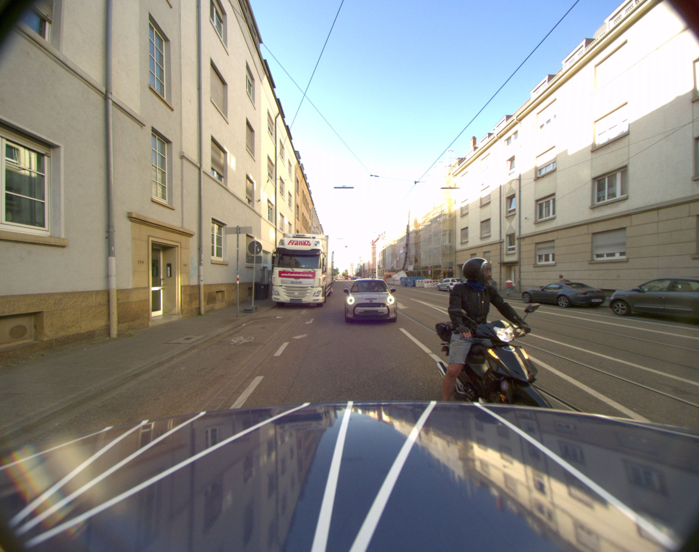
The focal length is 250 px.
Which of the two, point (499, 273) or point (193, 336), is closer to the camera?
point (193, 336)

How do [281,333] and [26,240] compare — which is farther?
[281,333]

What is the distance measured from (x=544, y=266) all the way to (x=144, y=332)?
22.5 meters

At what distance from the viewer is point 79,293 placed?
496cm

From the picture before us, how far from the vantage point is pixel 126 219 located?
595 centimetres

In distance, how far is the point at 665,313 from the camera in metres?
8.25

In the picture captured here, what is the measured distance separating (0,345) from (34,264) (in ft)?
4.40

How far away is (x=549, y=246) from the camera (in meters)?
17.5

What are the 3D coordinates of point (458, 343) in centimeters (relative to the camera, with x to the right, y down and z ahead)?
(101, 61, 232)

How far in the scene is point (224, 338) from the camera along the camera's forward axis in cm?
663

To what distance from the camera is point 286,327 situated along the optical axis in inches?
322

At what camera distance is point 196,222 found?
903cm

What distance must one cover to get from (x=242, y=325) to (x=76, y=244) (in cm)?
426

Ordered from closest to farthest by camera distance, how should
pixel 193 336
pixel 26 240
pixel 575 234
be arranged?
1. pixel 26 240
2. pixel 193 336
3. pixel 575 234

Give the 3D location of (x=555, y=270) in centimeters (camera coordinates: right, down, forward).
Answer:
(1401, -59, 1683)

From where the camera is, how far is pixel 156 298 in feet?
25.6

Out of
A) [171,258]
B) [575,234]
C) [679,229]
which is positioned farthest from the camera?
[575,234]

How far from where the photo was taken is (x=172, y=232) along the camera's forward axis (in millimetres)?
7519

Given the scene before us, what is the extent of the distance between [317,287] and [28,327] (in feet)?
27.2

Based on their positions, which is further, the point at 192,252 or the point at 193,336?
the point at 192,252

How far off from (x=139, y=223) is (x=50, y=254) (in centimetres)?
210

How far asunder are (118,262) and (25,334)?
2108mm

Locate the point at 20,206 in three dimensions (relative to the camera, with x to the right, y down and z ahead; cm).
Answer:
(-565, -123, 420)
